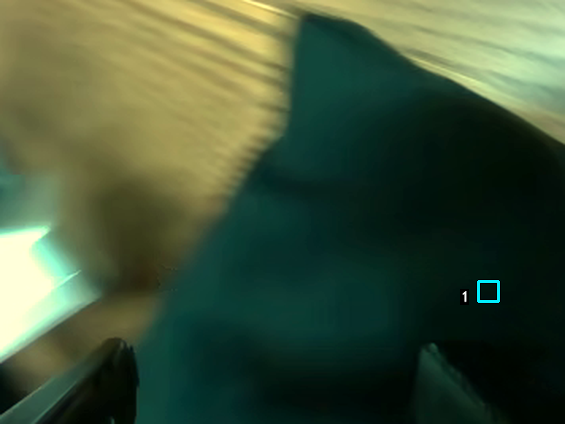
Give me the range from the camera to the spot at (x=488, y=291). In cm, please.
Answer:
about 13.8 centimetres
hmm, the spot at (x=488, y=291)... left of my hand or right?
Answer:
right
